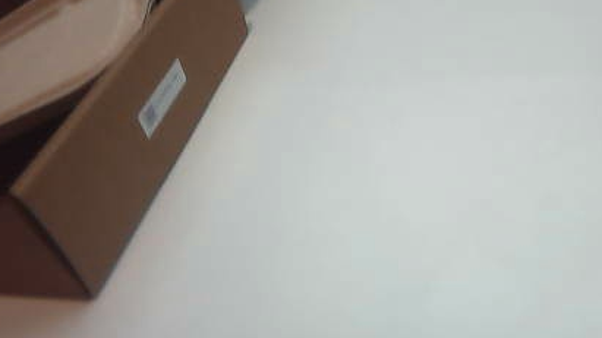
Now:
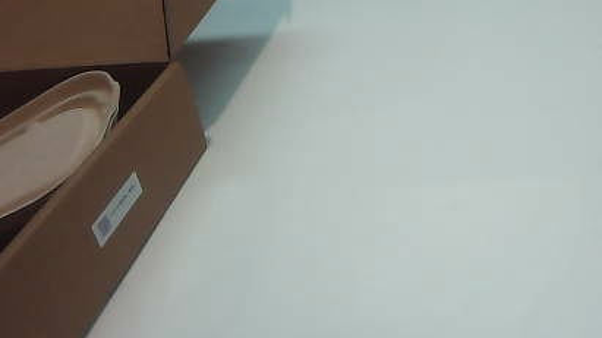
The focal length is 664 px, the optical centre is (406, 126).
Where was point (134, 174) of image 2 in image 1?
[177, 62]
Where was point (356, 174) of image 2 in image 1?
[409, 65]
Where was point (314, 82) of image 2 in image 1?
out of view
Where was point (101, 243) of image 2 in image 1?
[148, 133]
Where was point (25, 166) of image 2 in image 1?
[62, 50]
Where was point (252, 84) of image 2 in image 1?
out of view
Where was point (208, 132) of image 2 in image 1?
[249, 16]
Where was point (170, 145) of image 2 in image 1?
[212, 31]
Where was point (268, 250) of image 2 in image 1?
[320, 144]
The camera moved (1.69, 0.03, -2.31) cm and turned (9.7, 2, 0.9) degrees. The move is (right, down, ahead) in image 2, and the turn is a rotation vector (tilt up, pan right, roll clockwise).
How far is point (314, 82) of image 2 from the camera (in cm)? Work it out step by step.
Match in image 1: out of view, so can't triangulate
Estimated depth: about 47.3 cm
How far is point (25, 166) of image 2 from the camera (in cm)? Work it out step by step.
Match in image 1: (62, 50)
Lens distortion: small
Corrected for the turn = (62, 50) rotated by (-9.7, -2, -0.9) degrees = (33, 168)
Disparity in x = 33 - 25 = 8 px, too small to triangulate
Estimated depth: about 35.2 cm
